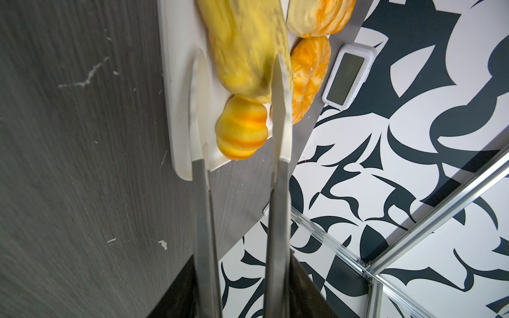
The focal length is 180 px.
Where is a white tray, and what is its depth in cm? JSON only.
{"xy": [183, 29], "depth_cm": 13.5}
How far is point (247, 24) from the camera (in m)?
0.12
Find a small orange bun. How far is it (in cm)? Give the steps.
Position in the image: (241, 127)
Edges: (219, 117), (265, 141)
Size in the image = sqrt((265 - 219)**2 + (141 - 117)**2) = 52 px
Physical size ~ 5.8 cm
Distance = focal length * physical size / size in the image = 180 * 5.8 / 52 = 20.1 cm
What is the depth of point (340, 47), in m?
0.42
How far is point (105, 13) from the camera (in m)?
0.10
